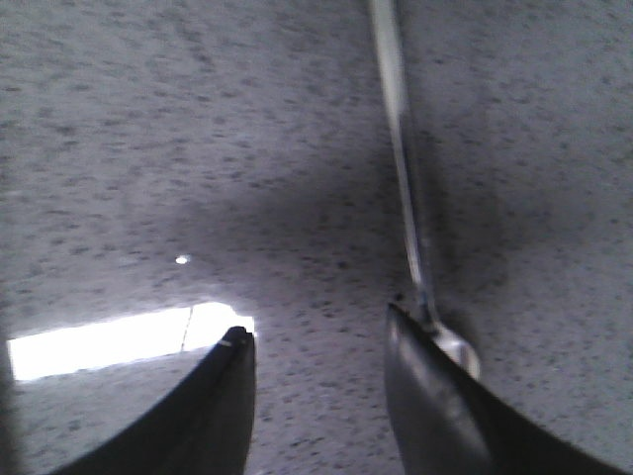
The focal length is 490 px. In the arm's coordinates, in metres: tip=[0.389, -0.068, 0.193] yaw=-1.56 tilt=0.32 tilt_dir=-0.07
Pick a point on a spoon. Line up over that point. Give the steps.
Spoon: at (451, 343)
Going straight down, the gripper lands at: (318, 297)
Gap right in the picture ≈ 0.054 m
Gap up in the picture ≈ -0.020 m
Picture right, in the arm's axes = (cos(yaw), sin(yaw)) = (cos(-1.56), sin(-1.56)) = (0.011, -1.000)
Picture up, in the arm's axes = (-sin(yaw), cos(yaw)) = (1.000, 0.011)
Move = gap right × picture right + gap up × picture up = 0.054 × (0.011, -1.000) + (-0.020) × (1.000, 0.011) = (-0.019, -0.054) m
Goal = tip + move = (0.389, -0.068) + (-0.019, -0.054) = (0.370, -0.122) m
Length of the move = √((-0.019)² + (-0.054)²) = 0.057 m
Lined up already (within 0.02 m)? 0.057 ≥ 0.02, so no
